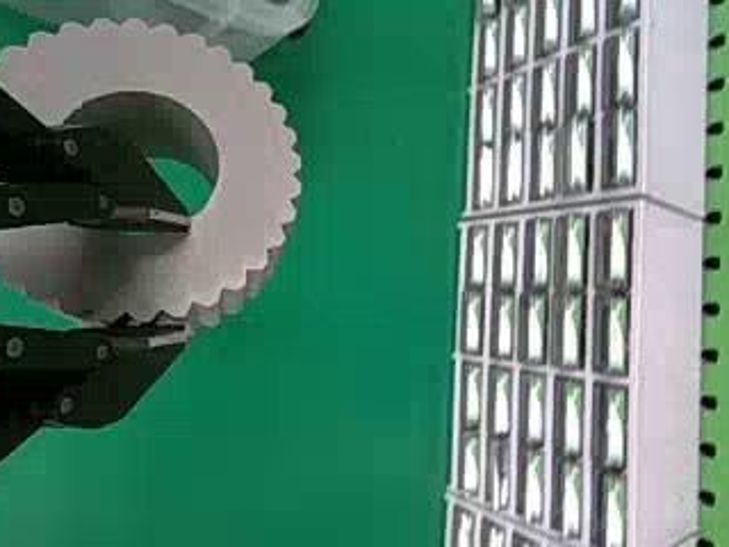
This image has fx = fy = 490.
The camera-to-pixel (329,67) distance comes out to fifty-one centimetres.
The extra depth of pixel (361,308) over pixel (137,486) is twelve centimetres.
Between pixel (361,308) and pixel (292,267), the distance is nine centimetres.
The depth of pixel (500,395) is fifty-four centimetres.
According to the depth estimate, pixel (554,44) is fifty-two centimetres from the camera.
